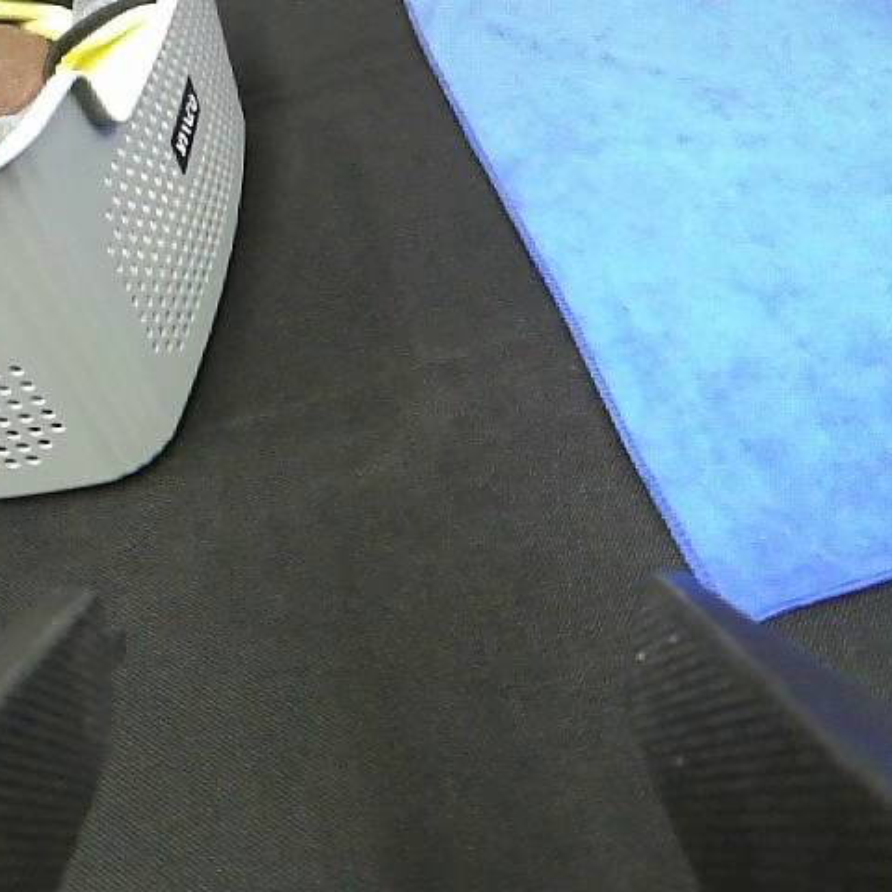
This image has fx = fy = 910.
Starting at the middle of the photo, does the path to the basket seen at <30, 354> head towards or away from the right border?
Answer: away from
Suppose a half-photo thumbnail must include the part of the basket seen at <30, 354>. Which half, left or right, should it show?
Answer: left
